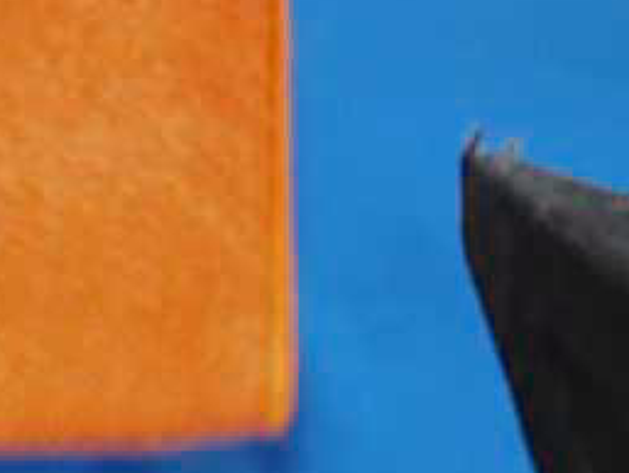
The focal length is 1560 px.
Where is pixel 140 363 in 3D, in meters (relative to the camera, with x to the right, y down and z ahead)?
(-0.032, 0.023, 0.286)

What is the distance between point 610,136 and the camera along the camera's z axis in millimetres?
316

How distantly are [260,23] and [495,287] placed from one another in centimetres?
16.0

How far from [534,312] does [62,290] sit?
0.157 meters

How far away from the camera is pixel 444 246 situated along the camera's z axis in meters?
0.305

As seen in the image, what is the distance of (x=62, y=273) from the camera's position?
11.32 inches

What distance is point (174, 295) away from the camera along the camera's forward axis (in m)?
0.290

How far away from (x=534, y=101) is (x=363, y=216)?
0.043m

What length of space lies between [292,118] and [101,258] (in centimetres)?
4.8

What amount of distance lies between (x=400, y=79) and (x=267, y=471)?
8.2 cm

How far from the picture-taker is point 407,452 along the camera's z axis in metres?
0.294

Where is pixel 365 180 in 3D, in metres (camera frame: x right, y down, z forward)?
(0.010, -0.011, 0.306)

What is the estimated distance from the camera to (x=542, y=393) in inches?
5.68

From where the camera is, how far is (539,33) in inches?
12.60

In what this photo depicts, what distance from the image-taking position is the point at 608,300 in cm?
12.4

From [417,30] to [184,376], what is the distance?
3.38 inches

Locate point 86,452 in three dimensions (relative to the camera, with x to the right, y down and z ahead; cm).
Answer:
(-4.1, 3.9, 28.5)

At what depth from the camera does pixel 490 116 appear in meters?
0.314
